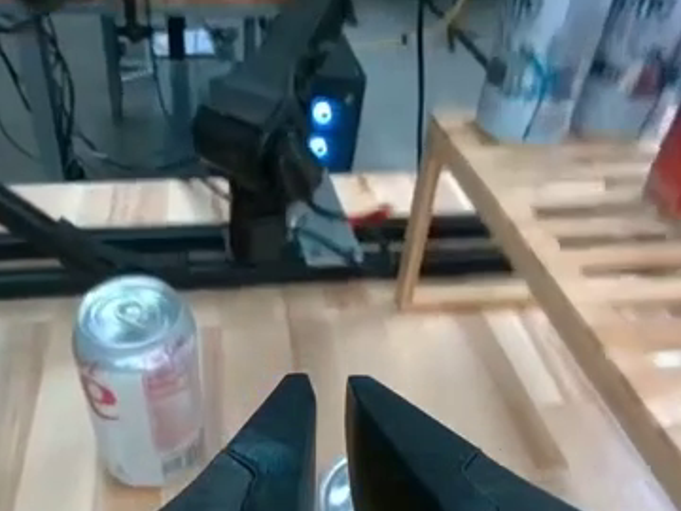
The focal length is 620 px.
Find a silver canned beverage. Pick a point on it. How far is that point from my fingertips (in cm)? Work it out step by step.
Where the fingertips would meet: at (343, 406), depth ~ 10.9 cm
Silver canned beverage: at (549, 0), depth ~ 31.9 cm
Forward = object depth - fingertip depth = 31.9 - 10.9 = 21.0 cm
Right of the fingertips ~ 12.9 cm
Down from the fingertips ~ -17.5 cm
Total distance = sqrt(forward**2 + right**2 + down**2) = sqrt(21.0**2 + 12.9**2 + (-17.5)**2) = 30.2 cm
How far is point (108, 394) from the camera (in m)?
0.316
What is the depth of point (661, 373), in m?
0.235
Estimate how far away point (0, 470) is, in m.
0.382
